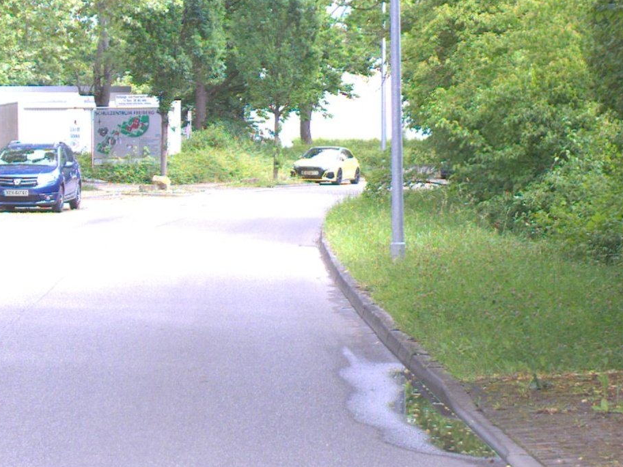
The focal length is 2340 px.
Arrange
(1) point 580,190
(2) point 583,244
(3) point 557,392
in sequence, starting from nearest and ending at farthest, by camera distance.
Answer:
(3) point 557,392, (2) point 583,244, (1) point 580,190

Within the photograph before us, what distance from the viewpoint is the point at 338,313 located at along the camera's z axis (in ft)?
72.8

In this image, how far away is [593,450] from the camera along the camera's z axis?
38.5ft

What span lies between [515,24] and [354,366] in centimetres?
1618

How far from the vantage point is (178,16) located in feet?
222

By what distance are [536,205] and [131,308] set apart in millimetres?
10870

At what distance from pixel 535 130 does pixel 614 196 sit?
415 cm

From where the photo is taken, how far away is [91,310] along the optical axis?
21.6m

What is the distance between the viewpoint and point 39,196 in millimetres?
49679

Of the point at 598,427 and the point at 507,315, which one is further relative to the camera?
the point at 507,315

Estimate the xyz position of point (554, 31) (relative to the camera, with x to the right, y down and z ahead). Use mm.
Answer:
(3314, -2746, 32147)

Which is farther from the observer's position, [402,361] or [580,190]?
[580,190]

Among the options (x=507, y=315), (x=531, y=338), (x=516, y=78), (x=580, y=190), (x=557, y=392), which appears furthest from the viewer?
(x=516, y=78)

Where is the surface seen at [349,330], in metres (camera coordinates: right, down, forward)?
(0.32, 0.82, 20.07)

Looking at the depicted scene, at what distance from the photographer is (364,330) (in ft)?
65.9

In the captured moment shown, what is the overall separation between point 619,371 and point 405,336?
3601 mm

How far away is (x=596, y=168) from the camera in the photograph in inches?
1185

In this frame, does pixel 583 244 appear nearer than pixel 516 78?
Yes

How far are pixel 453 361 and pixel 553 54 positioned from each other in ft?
57.5

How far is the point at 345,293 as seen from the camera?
25690 mm

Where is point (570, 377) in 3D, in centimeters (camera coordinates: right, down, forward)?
(162, 90, 1472)

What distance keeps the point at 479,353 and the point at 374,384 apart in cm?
95

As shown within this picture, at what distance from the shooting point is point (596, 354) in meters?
15.8
